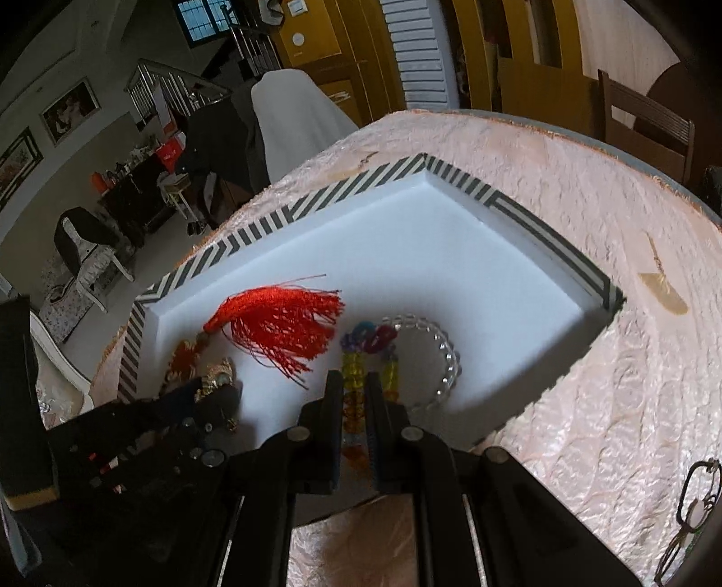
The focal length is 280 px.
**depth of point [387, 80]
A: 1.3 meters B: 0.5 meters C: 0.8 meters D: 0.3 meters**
C: 0.8 meters

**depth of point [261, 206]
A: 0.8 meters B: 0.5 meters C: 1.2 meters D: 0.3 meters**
D: 0.3 meters

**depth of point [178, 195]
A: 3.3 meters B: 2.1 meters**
B: 2.1 meters

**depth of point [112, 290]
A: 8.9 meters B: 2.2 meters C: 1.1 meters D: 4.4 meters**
B: 2.2 meters

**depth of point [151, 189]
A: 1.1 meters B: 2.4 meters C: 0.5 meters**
B: 2.4 meters

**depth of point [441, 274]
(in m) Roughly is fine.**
0.2 meters

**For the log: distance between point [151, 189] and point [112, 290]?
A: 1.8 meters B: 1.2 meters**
B: 1.2 meters

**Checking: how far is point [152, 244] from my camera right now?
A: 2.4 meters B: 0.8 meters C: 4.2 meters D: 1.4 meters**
A: 2.4 meters

